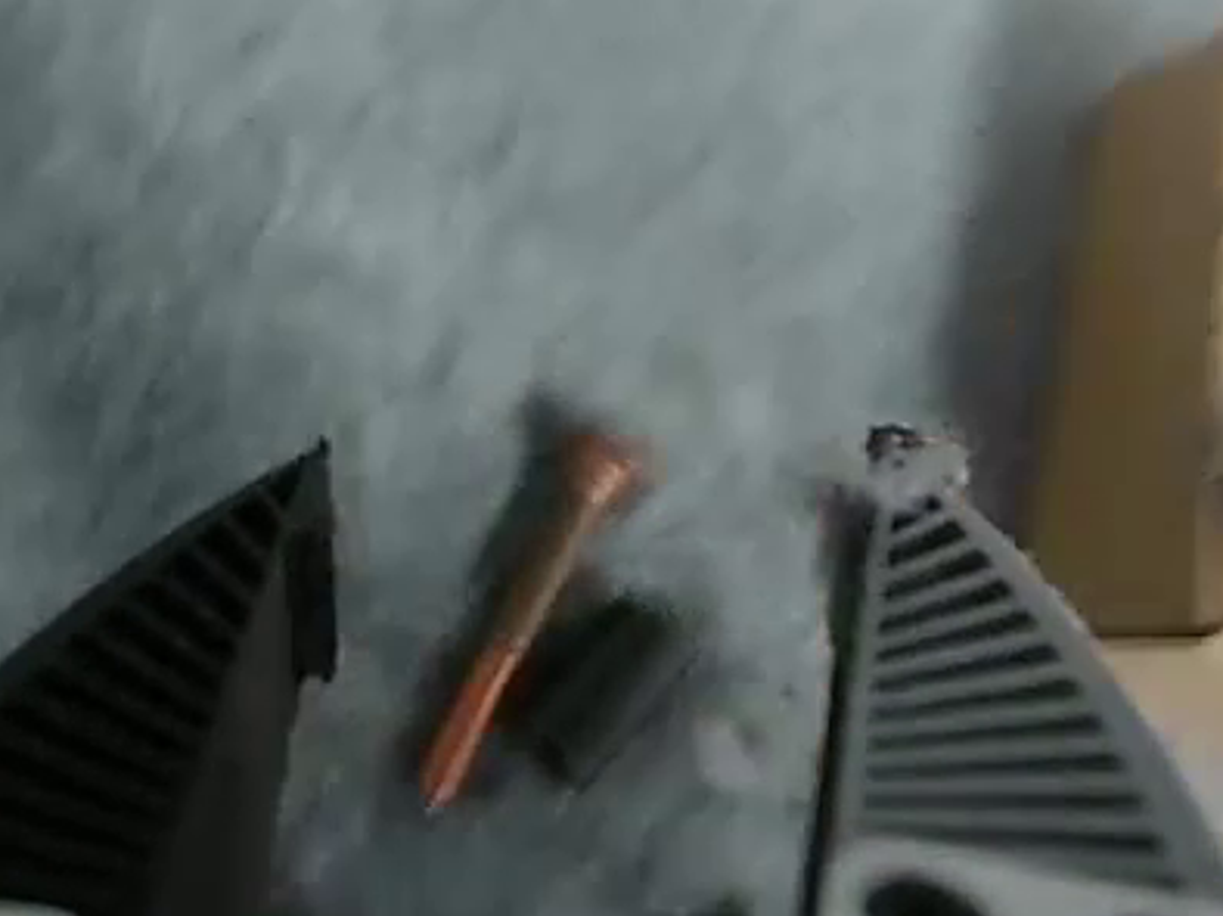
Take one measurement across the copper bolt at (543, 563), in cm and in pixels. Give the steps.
Physical size ≈ 6.8 cm
Edges: (423, 772), (616, 439)
Size in pixels = √((616 - 423)² + (772 - 439)²) = 385 px
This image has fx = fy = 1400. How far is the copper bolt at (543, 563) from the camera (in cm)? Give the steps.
Depth = focal length · physical size / size in pixels = 1400 · 6.8 / 385 = 24.7 cm
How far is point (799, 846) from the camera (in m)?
0.256
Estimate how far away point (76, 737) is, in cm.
9.4
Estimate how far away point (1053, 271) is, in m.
0.329
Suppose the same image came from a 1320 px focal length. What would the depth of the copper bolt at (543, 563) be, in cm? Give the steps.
Depth = focal length · physical size / size in pixels = 1320 · 6.8 / 385 = 23.3 cm
